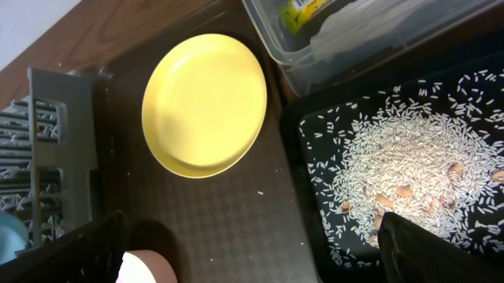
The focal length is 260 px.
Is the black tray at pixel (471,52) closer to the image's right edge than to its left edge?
Yes
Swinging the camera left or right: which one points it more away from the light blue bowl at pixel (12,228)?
Right
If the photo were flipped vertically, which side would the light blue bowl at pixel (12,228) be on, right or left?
Left
